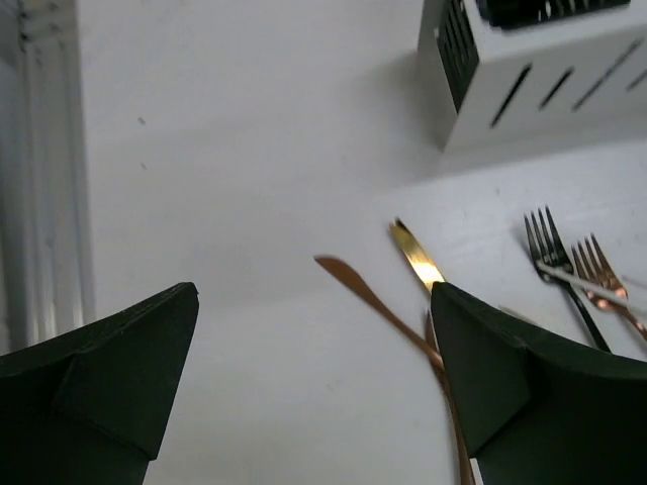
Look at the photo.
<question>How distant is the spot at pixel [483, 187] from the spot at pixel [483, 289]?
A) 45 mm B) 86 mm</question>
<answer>B) 86 mm</answer>
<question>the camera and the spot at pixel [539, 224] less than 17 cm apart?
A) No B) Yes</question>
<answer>A) No</answer>
